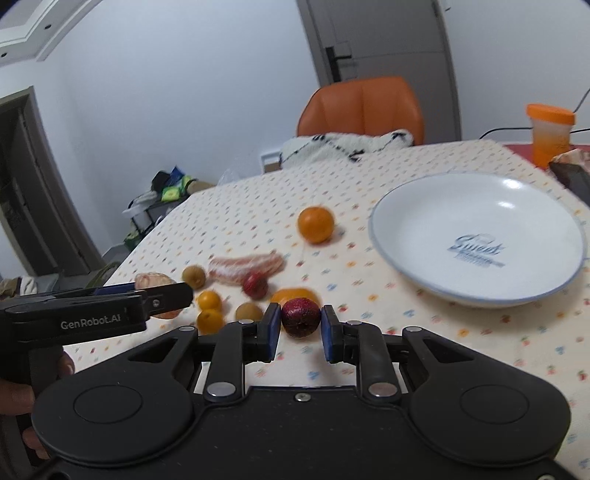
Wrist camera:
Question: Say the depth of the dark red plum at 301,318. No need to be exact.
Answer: 0.13 metres

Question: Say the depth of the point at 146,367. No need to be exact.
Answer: 0.06 metres

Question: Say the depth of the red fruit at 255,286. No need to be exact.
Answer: 0.24 metres

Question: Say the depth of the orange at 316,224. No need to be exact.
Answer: 0.29 metres

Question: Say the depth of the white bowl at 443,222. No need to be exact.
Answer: 0.26 metres

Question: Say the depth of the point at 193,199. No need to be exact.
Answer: 0.58 metres

